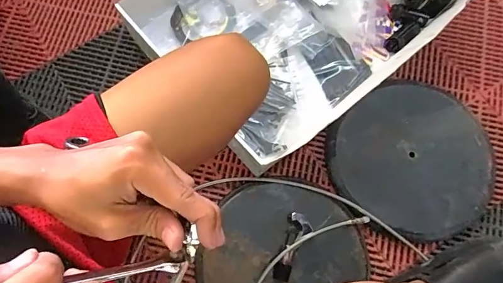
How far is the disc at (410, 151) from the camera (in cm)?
76.1
